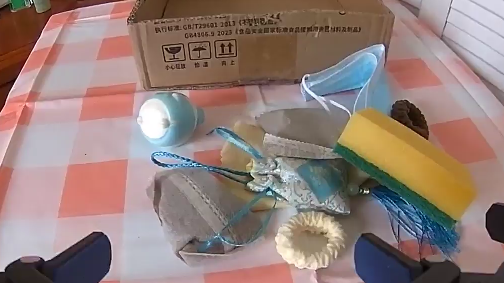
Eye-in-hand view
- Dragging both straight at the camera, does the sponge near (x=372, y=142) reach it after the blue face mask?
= no
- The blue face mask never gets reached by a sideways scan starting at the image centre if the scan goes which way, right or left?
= left
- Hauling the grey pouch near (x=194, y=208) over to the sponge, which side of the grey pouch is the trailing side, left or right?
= left
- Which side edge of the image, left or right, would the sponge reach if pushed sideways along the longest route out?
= left
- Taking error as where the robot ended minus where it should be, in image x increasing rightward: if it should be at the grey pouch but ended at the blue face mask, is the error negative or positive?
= positive
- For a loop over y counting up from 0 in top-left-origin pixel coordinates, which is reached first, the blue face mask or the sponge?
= the blue face mask
